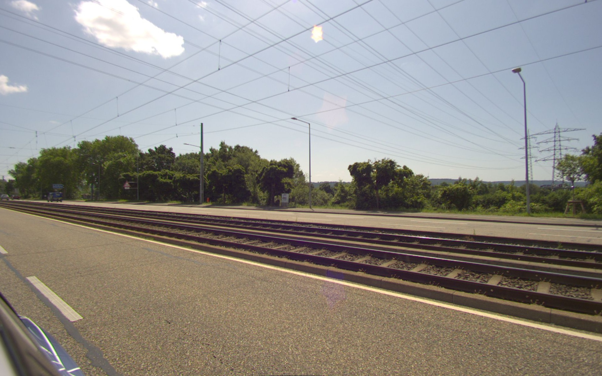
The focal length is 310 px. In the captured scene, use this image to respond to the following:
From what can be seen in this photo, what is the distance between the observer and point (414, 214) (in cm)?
2226

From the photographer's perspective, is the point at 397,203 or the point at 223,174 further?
the point at 223,174

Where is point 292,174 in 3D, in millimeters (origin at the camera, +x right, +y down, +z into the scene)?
(-421, -1312, 33860)

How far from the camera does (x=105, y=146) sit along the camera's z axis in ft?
260

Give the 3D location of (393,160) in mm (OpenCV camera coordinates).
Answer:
(7933, -2105, 25456)

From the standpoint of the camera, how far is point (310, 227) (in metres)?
12.6

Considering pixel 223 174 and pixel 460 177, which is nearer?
pixel 460 177

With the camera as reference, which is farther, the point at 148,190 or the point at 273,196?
the point at 148,190

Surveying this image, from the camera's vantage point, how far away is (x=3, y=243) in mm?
9571

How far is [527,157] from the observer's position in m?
19.9

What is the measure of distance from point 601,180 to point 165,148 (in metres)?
74.1

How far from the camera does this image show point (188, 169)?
2860 inches

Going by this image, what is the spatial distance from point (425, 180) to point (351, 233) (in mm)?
23089

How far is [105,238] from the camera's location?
10.4m

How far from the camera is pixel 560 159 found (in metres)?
19.3

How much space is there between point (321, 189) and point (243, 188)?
456 inches

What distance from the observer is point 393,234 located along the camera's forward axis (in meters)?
11.1

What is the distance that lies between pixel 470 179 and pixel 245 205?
24.1 metres

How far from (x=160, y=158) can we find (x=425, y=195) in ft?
191

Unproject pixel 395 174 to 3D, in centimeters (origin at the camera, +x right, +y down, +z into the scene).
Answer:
(839, -102, 2650)

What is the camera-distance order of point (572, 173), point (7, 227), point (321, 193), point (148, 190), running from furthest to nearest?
point (148, 190), point (321, 193), point (572, 173), point (7, 227)

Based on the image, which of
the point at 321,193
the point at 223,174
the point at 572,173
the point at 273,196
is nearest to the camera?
the point at 572,173

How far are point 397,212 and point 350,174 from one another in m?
5.76
